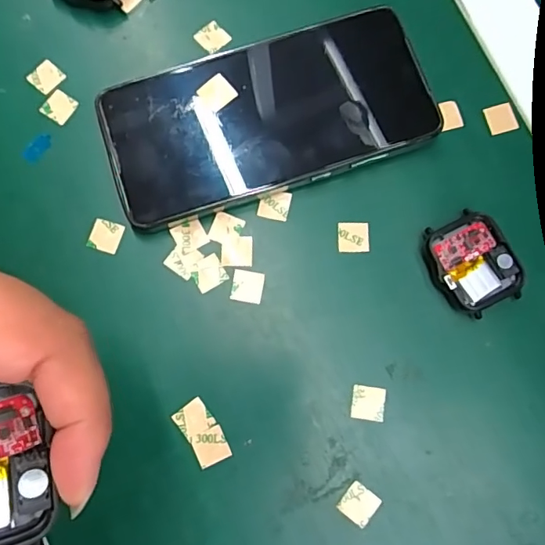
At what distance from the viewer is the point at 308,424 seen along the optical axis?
233 millimetres

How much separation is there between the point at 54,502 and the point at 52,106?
0.206 metres

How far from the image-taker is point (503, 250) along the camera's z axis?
0.242 meters

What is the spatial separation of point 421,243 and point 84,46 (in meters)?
0.210

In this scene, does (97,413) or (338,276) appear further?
(338,276)

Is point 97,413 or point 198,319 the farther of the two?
point 198,319

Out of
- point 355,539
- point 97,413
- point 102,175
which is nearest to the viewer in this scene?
point 97,413

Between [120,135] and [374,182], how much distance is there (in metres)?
0.131

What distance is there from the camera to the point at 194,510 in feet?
0.742

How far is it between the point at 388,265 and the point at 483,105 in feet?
0.340

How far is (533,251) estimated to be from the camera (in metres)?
0.249

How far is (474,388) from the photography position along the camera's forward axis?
0.238m

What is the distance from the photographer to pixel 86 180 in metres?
0.256

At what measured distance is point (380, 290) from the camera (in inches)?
9.70

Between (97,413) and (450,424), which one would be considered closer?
(97,413)

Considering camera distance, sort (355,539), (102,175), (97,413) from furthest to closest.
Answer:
1. (102,175)
2. (355,539)
3. (97,413)

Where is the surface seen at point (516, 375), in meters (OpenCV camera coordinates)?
(0.118, 0.050, 0.239)

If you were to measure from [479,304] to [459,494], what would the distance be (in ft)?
0.289

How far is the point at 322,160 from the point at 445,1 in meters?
0.120

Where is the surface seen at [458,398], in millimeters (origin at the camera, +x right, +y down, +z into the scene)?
(89, 60, 237)

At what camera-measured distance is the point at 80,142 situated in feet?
0.856

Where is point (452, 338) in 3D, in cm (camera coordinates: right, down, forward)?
(8.8, 3.2, 24.2)

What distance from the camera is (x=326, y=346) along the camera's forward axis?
0.790 ft
